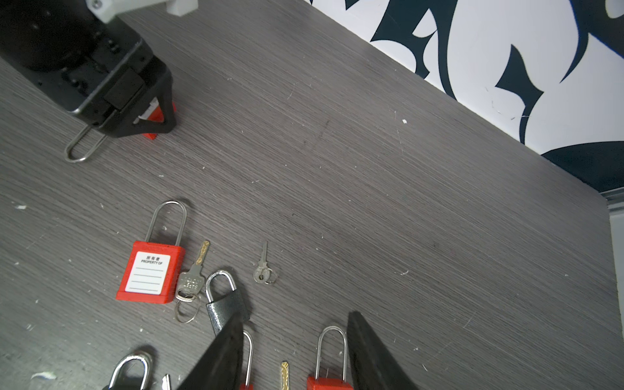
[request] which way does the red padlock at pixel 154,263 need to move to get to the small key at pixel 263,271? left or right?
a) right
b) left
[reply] a)
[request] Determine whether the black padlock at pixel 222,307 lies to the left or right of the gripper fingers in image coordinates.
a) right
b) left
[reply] b)
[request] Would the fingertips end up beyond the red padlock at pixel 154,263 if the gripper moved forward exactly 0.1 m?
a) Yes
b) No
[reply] a)
